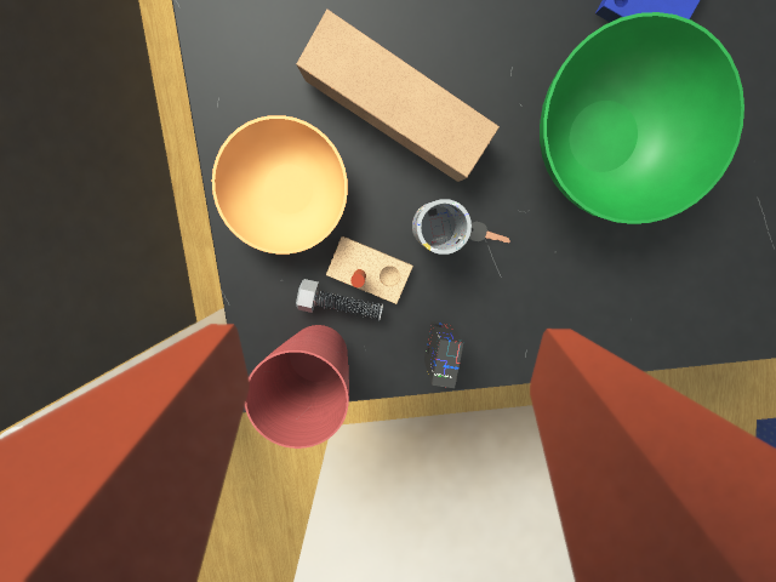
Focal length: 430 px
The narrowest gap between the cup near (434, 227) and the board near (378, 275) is 0.025m.
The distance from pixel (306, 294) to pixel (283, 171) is 0.137m.
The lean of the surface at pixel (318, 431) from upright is 4°.
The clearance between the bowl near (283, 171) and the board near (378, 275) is 0.022m.
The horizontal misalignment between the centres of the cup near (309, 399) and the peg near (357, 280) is 0.107m.
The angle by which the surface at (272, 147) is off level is 40°.
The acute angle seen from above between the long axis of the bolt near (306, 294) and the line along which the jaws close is 12°.
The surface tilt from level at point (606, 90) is 19°.
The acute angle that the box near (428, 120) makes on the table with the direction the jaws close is 31°.
